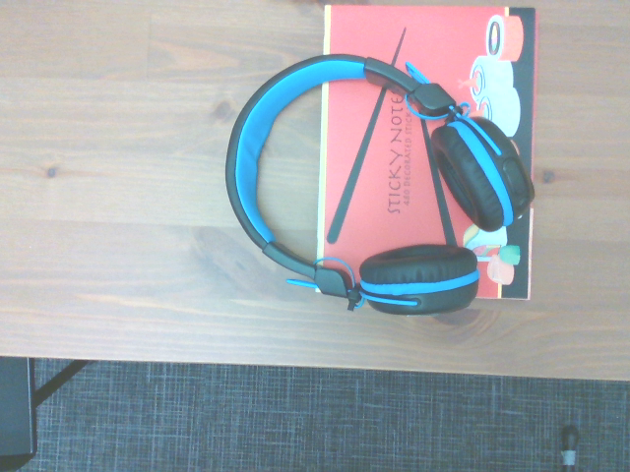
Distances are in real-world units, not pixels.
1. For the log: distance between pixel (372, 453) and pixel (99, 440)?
0.495 meters
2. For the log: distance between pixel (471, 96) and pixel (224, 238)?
0.180 meters
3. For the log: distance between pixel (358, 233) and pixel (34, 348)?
0.216 meters
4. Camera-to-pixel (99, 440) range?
1.094 meters
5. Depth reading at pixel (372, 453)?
1.083 meters
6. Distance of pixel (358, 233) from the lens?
0.373 meters
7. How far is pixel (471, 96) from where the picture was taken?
0.377 meters
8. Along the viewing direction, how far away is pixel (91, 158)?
0.385 meters
